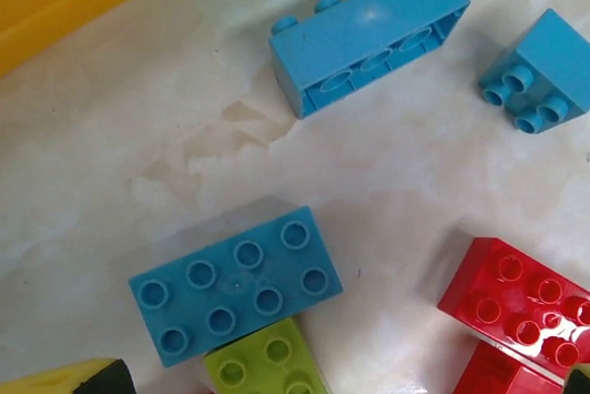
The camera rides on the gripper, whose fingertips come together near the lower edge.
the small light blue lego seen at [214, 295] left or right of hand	left
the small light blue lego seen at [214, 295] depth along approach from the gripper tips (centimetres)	4.7
